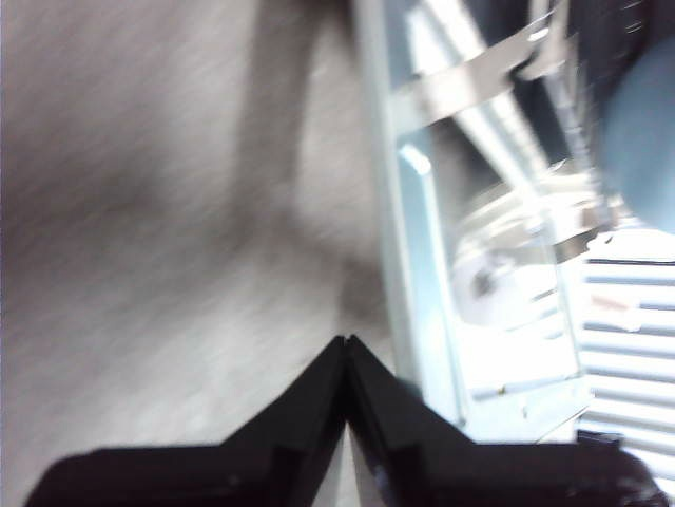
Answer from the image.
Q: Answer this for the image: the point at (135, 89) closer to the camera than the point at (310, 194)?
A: Yes.
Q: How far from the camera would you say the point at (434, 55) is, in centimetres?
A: About 19.0 cm.
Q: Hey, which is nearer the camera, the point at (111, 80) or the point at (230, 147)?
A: I'd say the point at (111, 80).
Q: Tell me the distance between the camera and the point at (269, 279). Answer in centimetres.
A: The depth is 18.4 cm.
